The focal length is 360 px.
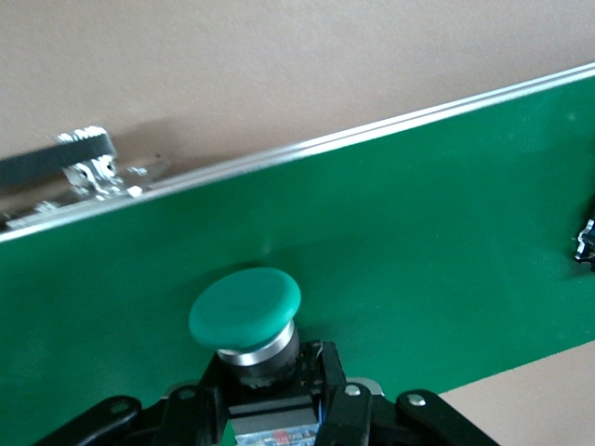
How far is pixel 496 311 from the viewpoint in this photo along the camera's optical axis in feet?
0.592

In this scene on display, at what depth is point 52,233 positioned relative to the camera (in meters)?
0.130

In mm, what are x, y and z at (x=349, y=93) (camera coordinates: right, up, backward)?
(27, 75, -202)

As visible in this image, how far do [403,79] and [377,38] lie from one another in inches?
1.05

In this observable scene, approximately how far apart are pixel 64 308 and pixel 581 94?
22.6 centimetres

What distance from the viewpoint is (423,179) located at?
0.484 ft

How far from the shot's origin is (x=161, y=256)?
14.0cm

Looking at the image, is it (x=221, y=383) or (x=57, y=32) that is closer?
(x=221, y=383)

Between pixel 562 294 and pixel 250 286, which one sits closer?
pixel 250 286

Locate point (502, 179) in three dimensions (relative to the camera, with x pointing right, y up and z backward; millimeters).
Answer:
(87, 20, -154)

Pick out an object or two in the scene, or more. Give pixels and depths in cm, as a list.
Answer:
- dark-green belt [418, 214]: 15.3 cm
- green button [245, 305]: 12.8 cm

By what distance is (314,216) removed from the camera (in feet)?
0.476

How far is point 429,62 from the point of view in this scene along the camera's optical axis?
20.4cm

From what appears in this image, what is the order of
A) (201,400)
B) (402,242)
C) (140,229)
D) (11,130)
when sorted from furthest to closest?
(11,130) > (402,242) > (140,229) > (201,400)

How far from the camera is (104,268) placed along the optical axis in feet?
0.453

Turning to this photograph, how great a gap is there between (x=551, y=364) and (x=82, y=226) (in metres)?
0.375

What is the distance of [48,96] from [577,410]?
19.33 inches

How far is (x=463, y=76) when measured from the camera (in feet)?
0.692
